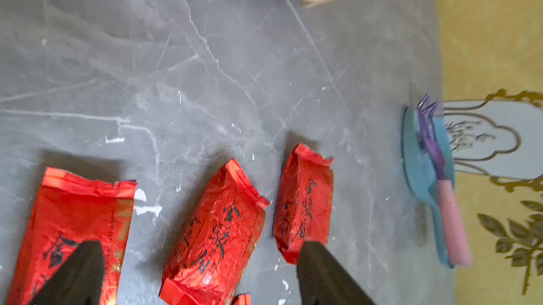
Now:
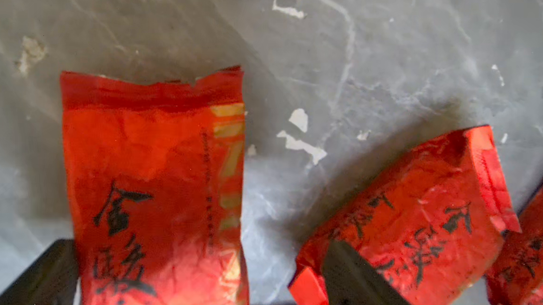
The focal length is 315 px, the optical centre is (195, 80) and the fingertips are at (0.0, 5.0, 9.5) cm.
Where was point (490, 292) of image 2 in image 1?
[278, 244]
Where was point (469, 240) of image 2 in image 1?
[242, 220]
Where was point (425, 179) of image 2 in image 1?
[211, 199]
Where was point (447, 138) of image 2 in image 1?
[220, 171]
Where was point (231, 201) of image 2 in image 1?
[120, 254]
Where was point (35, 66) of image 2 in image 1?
out of view
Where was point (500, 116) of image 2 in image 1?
[245, 147]
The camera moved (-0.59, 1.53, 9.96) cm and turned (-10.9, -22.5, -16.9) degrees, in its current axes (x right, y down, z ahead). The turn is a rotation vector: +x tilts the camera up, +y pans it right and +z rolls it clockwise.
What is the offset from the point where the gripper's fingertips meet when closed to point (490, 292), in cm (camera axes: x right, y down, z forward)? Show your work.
Match in image 1: (278, 244)
Lens distortion: small
Corrected for the turn = (278, 244) rotated by (10.9, 22.5, 16.9) degrees = (365, 230)
Disparity in x = 365 - 490 = -125 px
Pixels from centre = 365 - 195 = 170 px
Depth = (focal length × move right - pixels from centre × move ahead) / disparity = (315 × (-0.59) - 170 × 9.96) / (-125) = (-185.85 - 1693.2) / (-125) = -1879.05 / (-125) = 15.0 cm
Right of the camera ≈ 14.1 cm
Down from the camera ≈ 9.5 cm
From the fingertips = (right, down, depth) - fingertips = (14.1, 9.5, 15.0) - (0.0, 5.0, 9.5) = (14.1, 4.5, 5.5) cm
Between the fingers? no
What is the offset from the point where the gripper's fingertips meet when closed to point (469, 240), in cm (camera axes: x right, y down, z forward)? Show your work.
Match in image 1: (242, 220)
Lens distortion: small
Corrected for the turn = (242, 220) rotated by (10.9, 22.5, 16.9) degrees = (334, 192)
Disparity in x = 334 - 469 = -135 px
Pixels from centre = 334 - 195 = 139 px
Depth = (focal length × move right - pixels from centre × move ahead) / disparity = (315 × (-0.59) - 139 × 9.96) / (-135) = (-185.85 - 1384.44) / (-135) = -1570.29 / (-135) = 11.6 cm
Right of the camera ≈ 10.1 cm
Down from the camera ≈ 5.5 cm
From the fingertips = (right, down, depth) - fingertips = (10.1, 5.5, 11.6) - (0.0, 5.0, 9.5) = (10.1, 0.5, 2.1) cm
Between the fingers? no
